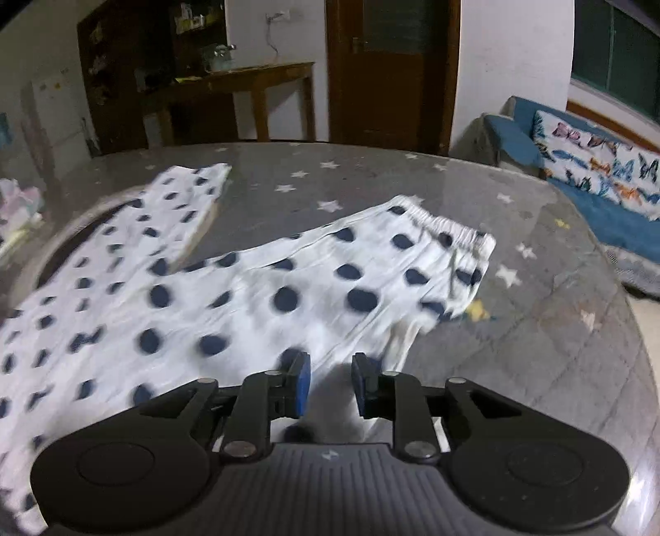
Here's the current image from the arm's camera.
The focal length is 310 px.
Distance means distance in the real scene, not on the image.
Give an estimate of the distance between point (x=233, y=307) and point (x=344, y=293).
About 8.0 cm, straight-line.
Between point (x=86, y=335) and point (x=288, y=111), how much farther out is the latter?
Roughly 186.2 cm farther from the camera.
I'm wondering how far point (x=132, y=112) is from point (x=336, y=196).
Best guess: 374.2 cm.
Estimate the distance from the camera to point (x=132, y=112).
259.5 cm from the camera.
